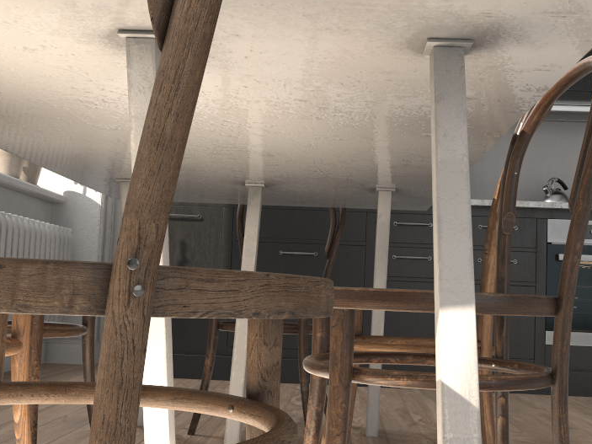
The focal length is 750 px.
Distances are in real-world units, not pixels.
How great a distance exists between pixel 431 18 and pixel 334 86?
0.98 ft

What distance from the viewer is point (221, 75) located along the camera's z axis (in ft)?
3.58

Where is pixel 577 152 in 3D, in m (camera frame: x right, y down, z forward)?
(1.64, -0.40, 4.33)

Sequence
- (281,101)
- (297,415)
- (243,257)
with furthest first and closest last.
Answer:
(297,415), (243,257), (281,101)

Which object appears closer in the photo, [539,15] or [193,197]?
[539,15]

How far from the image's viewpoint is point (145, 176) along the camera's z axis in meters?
0.39

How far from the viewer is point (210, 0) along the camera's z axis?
15.3 inches

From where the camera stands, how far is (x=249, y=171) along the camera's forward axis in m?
1.93

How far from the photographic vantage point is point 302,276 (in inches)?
19.9

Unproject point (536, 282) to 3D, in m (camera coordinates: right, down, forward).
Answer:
(1.19, 0.30, 3.67)

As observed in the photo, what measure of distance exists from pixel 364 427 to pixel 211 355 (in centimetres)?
60

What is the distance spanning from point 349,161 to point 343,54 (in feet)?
2.49

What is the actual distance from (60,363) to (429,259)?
2.15 meters

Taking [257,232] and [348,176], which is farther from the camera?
[257,232]

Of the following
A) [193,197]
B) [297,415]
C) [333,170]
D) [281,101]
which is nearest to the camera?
[281,101]

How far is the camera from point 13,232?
3.42 metres

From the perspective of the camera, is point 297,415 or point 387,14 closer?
point 387,14

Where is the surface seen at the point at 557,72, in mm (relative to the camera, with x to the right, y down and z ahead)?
(352, -201, 1002)

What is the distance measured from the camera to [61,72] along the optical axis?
1.11 meters

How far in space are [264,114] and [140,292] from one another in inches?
37.6

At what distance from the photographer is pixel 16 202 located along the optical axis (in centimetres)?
385

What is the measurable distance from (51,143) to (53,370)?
8.19 ft

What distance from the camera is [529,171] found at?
171 inches
